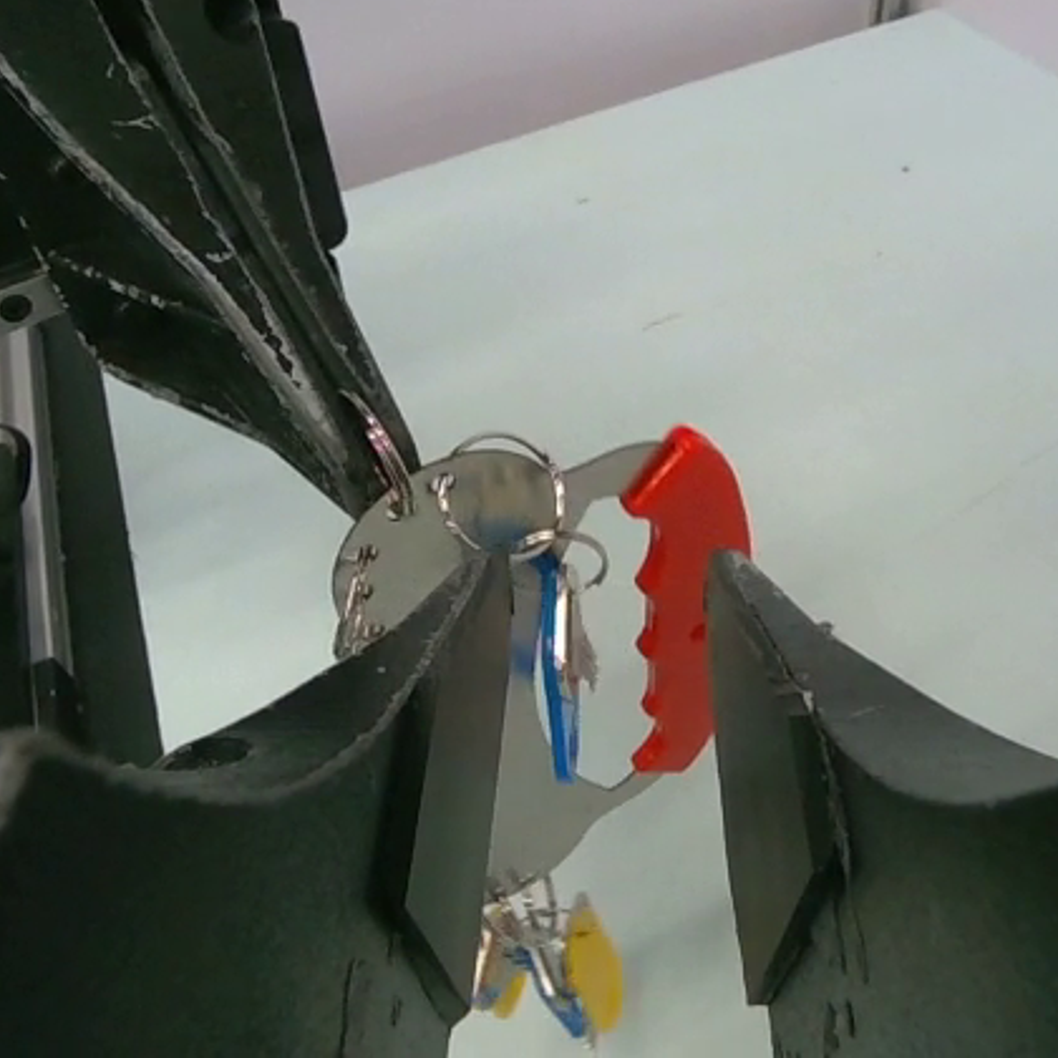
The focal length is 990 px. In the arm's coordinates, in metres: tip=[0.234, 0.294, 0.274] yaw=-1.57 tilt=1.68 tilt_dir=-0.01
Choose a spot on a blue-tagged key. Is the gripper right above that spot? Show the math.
Blue-tagged key: at (555, 648)
Spot straight below the gripper: (670, 1055)
Offset right in the image ≈ -0.013 m
Offset up in the image ≈ 0.010 m
Image right, in the arm's axes = (cos(yaw), sin(yaw)) = (cos(-1.57), sin(-1.57)) = (0.001, -1.000)
Image up, in the arm's axes = (-sin(yaw), cos(yaw)) = (1.000, 0.001)
Move = offset right × image right + offset up × image up = -0.013 × (0.001, -1.000) + 0.010 × (1.000, 0.001) = (0.010, 0.013) m
Goal = tip + move = (0.234, 0.294) + (0.010, 0.013) = (0.244, 0.307) m
Length of the move = √(0.010² + 0.013²) = 0.016 m
Lined up (within 0.02 m)? 0.016 < 0.02, so yes
